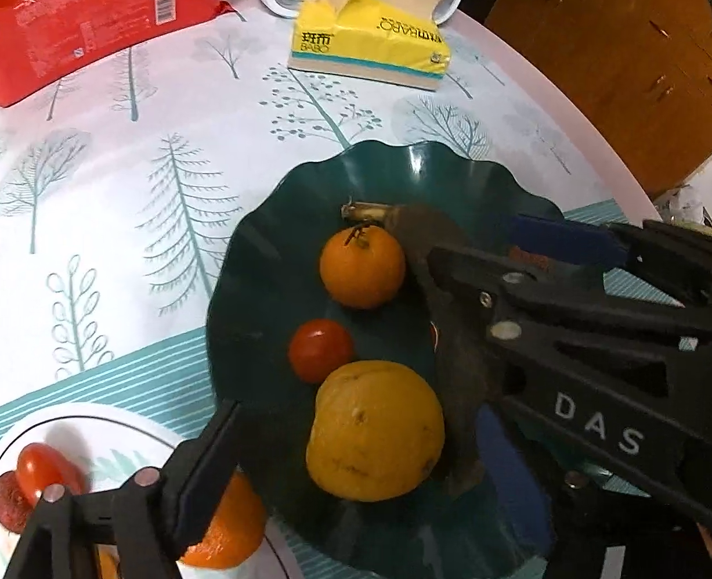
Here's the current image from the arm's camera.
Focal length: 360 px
Question: Tell me the distance between the camera and the point at [635, 207]. Roughly is fine.
Answer: 31 cm

Question: Checking: how far is the point at [243, 85] from my camera right now? Roughly is fine.
Answer: 24 cm

Question: please estimate depth for the point at [510, 39]
Roughly is fine.
Answer: 145 cm

